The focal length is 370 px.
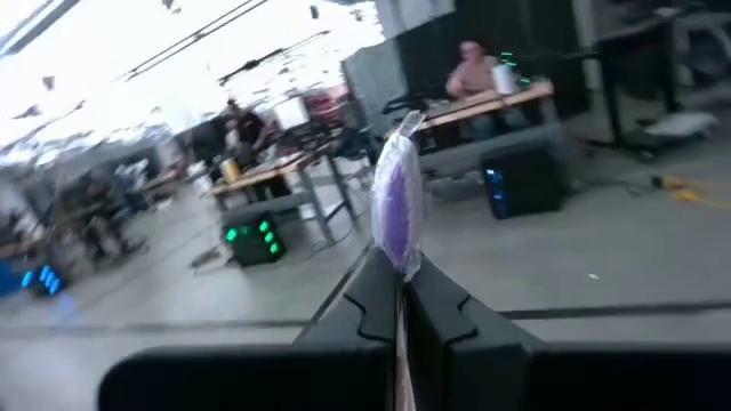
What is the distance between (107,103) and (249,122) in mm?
2382

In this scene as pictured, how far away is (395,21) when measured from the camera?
4.235 meters

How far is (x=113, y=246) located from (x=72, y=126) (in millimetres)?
1725

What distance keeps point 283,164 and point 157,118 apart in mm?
2745

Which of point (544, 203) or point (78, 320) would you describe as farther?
point (78, 320)

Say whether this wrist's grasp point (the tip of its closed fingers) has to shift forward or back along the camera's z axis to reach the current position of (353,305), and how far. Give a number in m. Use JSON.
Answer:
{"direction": "back", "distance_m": 0.038}

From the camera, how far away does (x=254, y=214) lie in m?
3.611

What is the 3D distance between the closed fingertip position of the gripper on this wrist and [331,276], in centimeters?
281.7

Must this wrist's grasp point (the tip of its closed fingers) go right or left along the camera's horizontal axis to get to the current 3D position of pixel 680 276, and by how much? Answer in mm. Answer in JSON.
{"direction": "right", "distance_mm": 1419}

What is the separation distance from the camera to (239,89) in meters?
4.851

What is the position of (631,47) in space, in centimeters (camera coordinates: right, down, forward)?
(194.9, -112.9, 267.3)

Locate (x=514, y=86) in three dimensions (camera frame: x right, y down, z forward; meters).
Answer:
(1.091, -0.841, 2.666)

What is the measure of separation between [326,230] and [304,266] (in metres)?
0.417

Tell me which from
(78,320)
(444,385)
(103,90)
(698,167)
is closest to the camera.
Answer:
(444,385)

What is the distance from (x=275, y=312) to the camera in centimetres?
264.8

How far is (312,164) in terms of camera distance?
3542 mm

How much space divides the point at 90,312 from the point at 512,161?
449.8 cm

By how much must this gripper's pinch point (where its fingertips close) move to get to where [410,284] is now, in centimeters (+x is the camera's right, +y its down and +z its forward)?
(0.0, 0.0, -2.5)

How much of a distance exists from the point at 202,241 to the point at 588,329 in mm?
4660

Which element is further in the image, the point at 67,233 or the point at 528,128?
the point at 67,233

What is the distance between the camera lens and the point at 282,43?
15.396 ft

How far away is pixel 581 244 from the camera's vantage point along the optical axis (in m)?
2.129

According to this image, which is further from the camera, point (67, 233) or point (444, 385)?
point (67, 233)

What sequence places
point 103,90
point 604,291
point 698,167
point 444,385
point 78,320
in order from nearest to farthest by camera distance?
point 444,385
point 604,291
point 698,167
point 78,320
point 103,90

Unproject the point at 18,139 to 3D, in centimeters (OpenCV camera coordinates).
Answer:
(-460.4, -83.6, 491.4)

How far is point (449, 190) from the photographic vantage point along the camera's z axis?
3717 millimetres

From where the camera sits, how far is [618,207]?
7.736 ft
